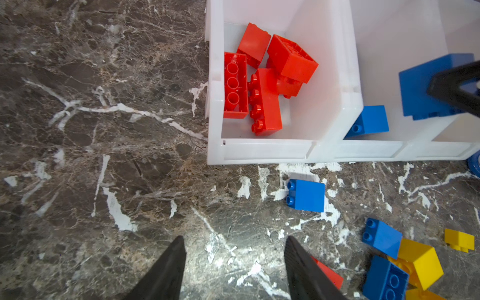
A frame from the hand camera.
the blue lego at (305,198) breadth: 1.7 inches.
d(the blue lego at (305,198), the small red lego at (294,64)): 5.3 inches.
